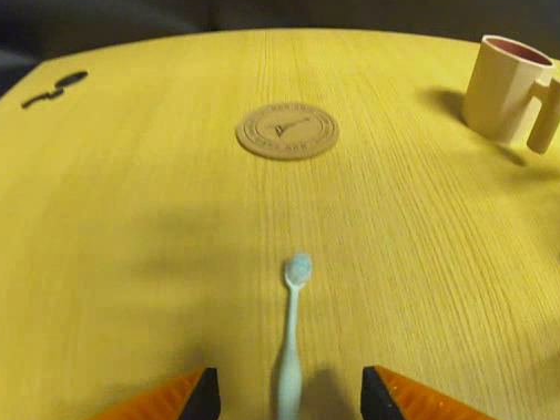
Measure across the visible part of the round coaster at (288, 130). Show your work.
Physical size ≈ 9.2 cm
Edges: (235, 131), (338, 131)
Size in the image = 338 - 235 = 103 px
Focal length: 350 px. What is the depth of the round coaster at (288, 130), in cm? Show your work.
Depth = focal length · physical size / size in the image = 350 · 9.2 / 103 = 31.3 cm
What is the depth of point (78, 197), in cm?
24.3
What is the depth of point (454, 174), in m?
0.270
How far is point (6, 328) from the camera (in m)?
0.159
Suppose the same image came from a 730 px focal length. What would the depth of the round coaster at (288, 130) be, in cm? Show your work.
Depth = focal length · physical size / size in the image = 730 · 9.2 / 103 = 65.2 cm
